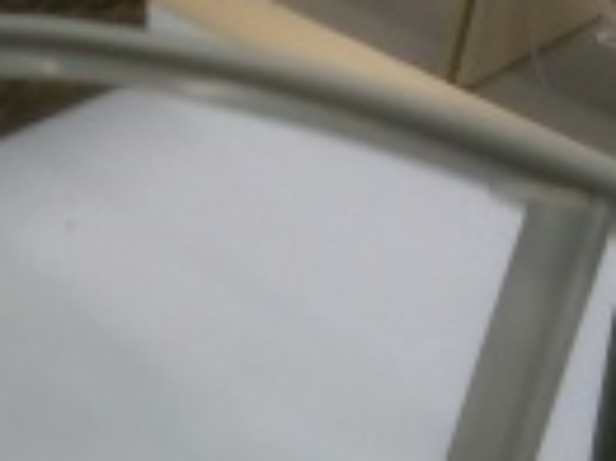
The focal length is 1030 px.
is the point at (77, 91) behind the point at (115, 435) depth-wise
yes

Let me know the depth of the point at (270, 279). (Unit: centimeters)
41.2 cm

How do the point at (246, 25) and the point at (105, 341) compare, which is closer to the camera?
the point at (105, 341)

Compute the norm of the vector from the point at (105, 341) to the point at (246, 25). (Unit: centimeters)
29.0 cm

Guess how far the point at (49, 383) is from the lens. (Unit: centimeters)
34.8 cm

